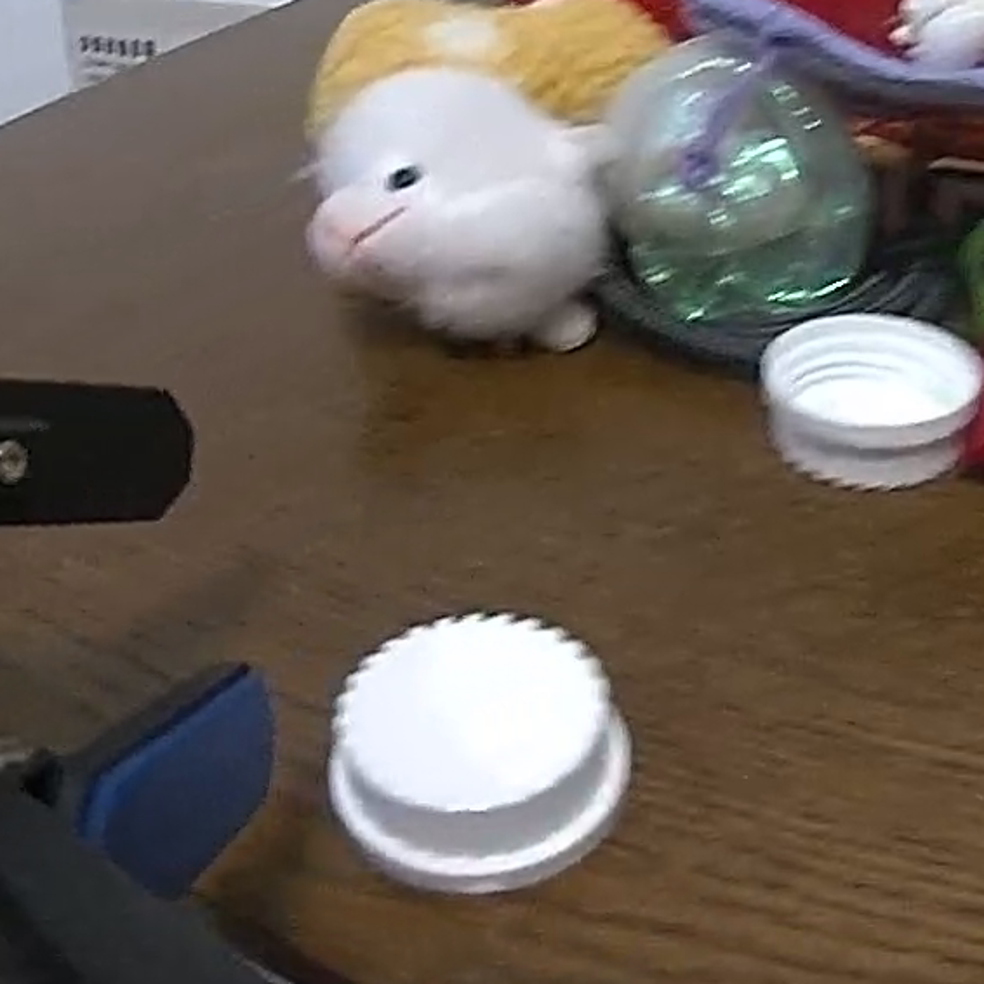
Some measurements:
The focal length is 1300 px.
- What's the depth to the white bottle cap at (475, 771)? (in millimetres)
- Depth: 160 mm.
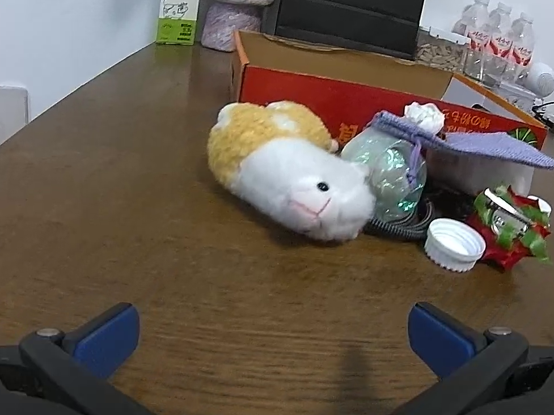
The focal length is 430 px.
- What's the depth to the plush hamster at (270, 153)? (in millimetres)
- Depth: 248 mm.
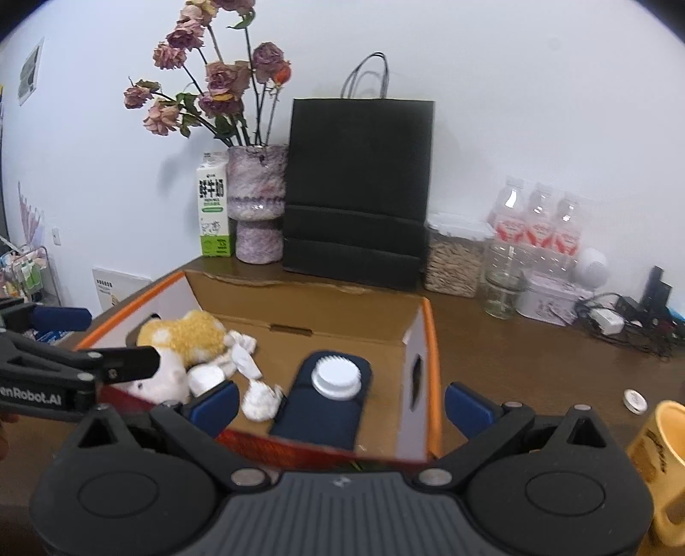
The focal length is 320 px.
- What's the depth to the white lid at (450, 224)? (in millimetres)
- Depth: 486 mm.
